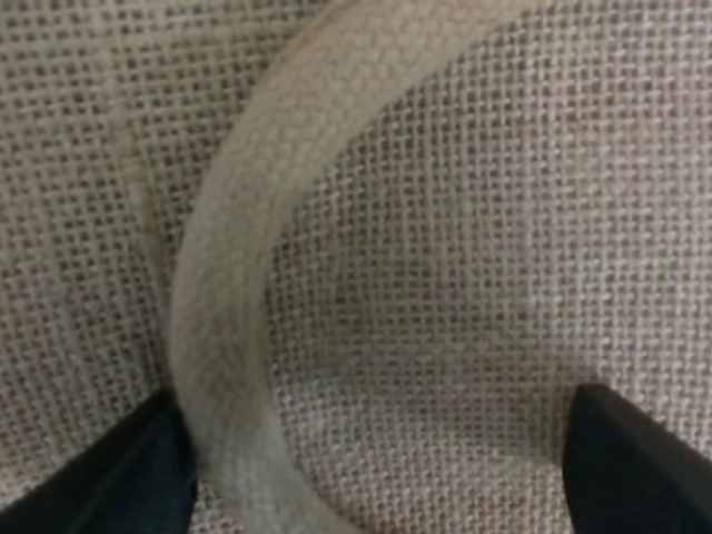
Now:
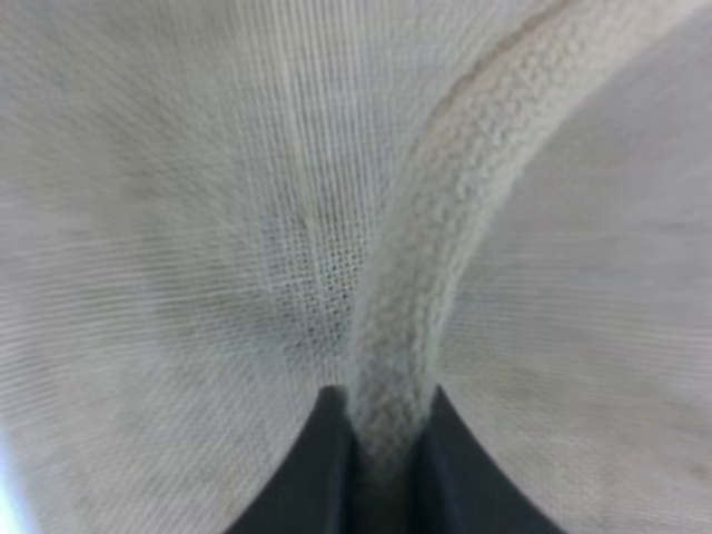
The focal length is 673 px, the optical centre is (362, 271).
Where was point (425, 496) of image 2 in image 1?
on the gripper
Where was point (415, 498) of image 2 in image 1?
on the gripper
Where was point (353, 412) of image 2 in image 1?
moved
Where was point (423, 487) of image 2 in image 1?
on the gripper
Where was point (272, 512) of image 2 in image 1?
on the gripper
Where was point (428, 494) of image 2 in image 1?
on the gripper
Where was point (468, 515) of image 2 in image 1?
on the gripper
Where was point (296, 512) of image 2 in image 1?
on the gripper
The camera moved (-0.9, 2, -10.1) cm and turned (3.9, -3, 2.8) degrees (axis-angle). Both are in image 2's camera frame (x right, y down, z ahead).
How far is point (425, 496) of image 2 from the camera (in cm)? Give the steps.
In image 1: it moves with the camera, so can't triangulate
Depth by eye ≈ 9.7 cm
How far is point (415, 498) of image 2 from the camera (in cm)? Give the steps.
In image 1: it moves with the camera, so can't triangulate
Depth by eye ≈ 10.5 cm
